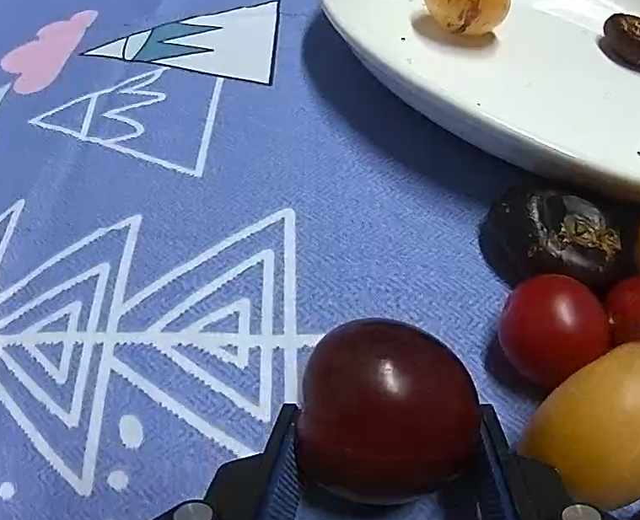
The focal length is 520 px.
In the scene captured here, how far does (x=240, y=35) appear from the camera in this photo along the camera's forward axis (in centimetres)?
24.7

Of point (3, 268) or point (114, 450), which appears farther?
point (3, 268)

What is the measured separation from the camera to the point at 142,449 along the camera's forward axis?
0.404 feet

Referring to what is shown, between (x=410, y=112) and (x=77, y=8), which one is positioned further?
(x=77, y=8)

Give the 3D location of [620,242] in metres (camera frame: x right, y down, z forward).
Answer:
(0.097, -0.007, 0.149)

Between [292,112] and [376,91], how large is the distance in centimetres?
4.0

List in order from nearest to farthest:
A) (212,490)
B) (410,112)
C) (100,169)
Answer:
1. (212,490)
2. (100,169)
3. (410,112)

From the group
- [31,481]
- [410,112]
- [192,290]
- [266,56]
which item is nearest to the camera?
[31,481]

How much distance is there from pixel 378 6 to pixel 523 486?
23.8 cm

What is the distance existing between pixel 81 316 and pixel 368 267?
9.1 centimetres

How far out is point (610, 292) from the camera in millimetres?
137

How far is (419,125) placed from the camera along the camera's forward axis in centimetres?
20.4

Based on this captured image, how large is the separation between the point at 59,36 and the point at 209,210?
18.3 cm

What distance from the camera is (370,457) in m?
0.096

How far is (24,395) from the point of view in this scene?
130 mm

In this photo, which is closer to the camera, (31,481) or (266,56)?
(31,481)

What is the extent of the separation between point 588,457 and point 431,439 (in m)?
0.034

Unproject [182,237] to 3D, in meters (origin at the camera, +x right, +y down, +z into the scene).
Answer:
(-0.045, -0.008, 0.166)

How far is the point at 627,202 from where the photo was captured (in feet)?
0.535

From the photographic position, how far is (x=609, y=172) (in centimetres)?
14.4

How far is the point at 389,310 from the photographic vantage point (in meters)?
0.150

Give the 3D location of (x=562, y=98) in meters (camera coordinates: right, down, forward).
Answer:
(0.110, -0.077, 0.214)

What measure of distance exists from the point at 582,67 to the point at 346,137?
5.59 inches
